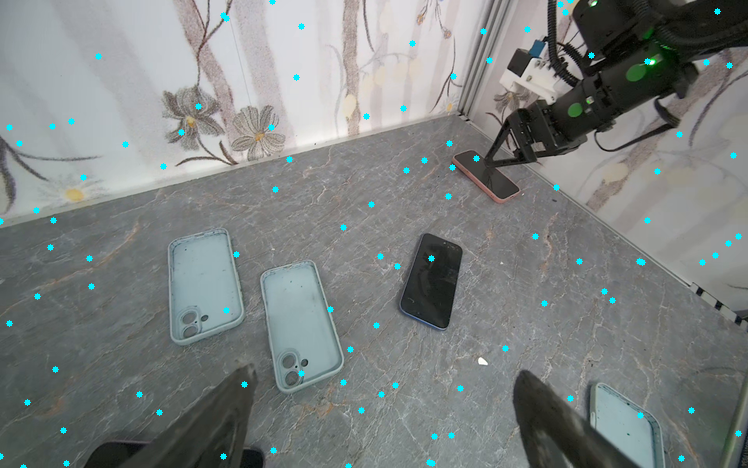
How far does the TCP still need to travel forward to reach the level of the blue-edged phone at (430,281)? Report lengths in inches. 9.8 inches
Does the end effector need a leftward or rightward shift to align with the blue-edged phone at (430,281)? Right
